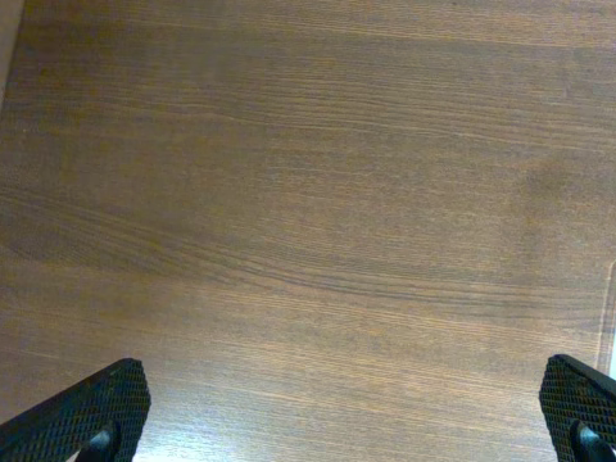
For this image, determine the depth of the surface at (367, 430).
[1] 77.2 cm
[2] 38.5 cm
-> 2
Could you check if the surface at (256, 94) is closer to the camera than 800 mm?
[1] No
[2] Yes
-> 2
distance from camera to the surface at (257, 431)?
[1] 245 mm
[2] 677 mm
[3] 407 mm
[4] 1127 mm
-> 3
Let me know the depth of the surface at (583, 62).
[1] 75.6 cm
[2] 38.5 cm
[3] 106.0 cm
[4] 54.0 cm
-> 2
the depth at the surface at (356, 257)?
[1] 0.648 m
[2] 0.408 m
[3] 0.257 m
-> 2
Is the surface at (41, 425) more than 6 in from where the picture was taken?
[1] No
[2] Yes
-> 1
